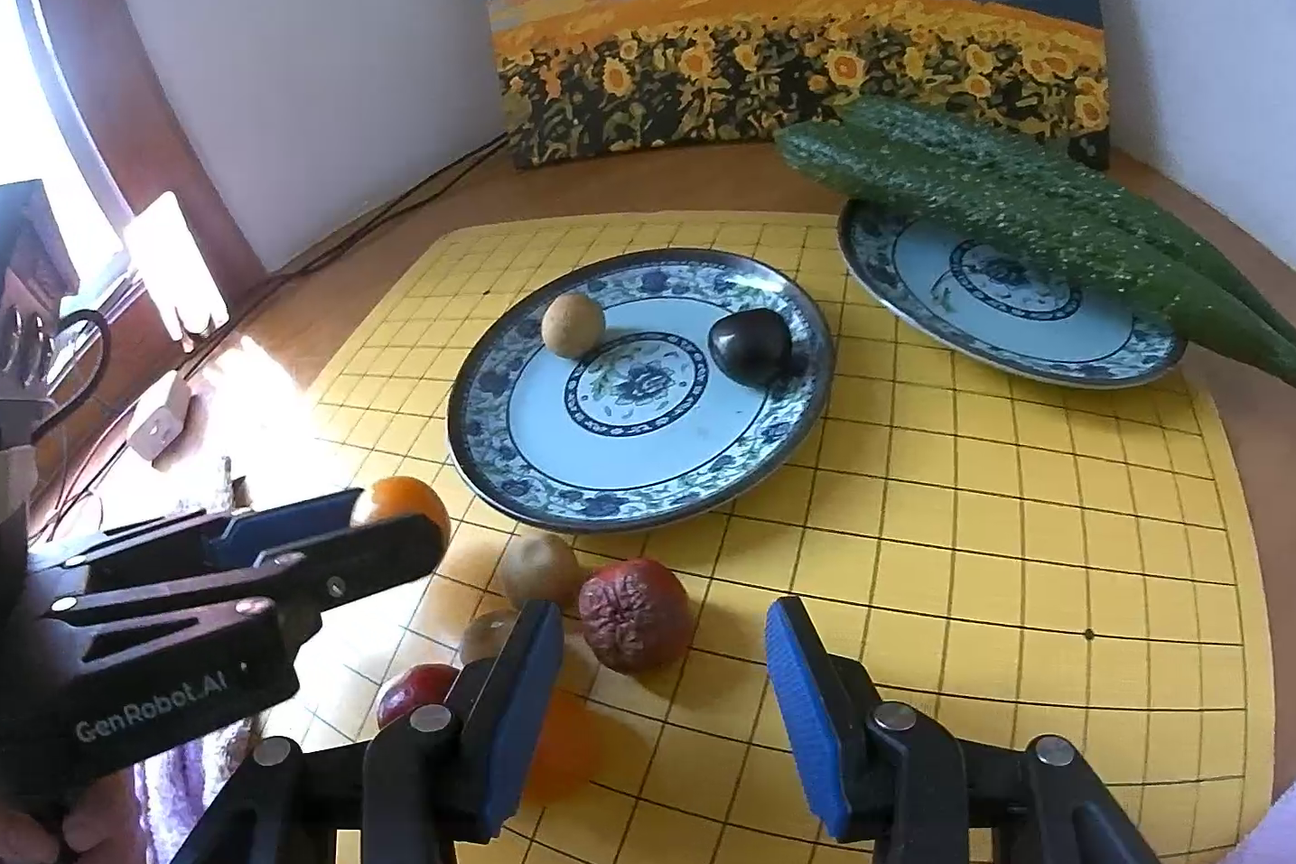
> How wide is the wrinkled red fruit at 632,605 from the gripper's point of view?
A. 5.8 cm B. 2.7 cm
B
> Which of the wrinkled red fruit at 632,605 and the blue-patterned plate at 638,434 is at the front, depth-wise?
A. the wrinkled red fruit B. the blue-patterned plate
A
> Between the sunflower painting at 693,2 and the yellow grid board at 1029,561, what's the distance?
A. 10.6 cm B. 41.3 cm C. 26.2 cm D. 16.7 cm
B
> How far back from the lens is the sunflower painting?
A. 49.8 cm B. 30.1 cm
B
